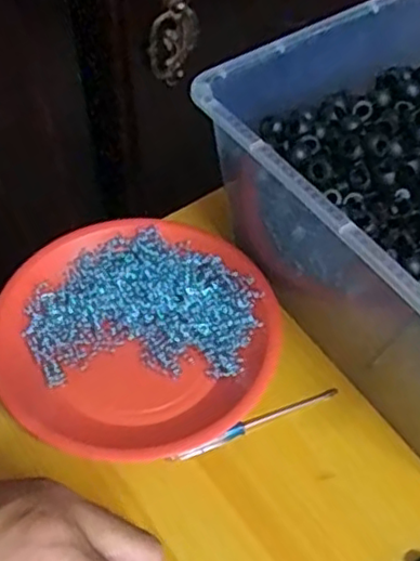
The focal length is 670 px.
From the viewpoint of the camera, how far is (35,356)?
459 mm

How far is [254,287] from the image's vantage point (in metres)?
0.476

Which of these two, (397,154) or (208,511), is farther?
(397,154)

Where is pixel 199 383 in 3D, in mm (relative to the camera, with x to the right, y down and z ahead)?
(-8, 71, 453)

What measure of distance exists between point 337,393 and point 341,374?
15 millimetres

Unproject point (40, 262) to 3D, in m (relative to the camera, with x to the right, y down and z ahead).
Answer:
(-0.128, -0.013, 0.496)

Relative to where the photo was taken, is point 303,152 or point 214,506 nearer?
point 214,506

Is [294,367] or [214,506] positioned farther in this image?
[294,367]

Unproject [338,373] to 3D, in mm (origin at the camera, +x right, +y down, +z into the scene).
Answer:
(85, 63, 461)

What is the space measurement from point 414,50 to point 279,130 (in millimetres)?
134

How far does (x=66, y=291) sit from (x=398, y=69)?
0.283 metres

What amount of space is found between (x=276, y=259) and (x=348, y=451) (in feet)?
0.473

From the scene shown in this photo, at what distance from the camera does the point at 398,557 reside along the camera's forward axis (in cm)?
38.8

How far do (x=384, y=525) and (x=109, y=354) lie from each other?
0.685 ft

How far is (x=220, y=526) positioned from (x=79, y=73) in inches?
16.08

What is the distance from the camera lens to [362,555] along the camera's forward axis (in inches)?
15.25

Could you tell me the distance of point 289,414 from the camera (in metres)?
0.441

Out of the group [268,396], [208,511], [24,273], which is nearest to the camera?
[208,511]

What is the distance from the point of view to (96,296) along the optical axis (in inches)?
19.03

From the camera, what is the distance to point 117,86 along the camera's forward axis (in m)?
0.624

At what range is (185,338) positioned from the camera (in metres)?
0.466

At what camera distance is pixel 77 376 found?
458 mm

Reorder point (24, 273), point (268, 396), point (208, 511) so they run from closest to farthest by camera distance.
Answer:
point (208, 511) < point (268, 396) < point (24, 273)
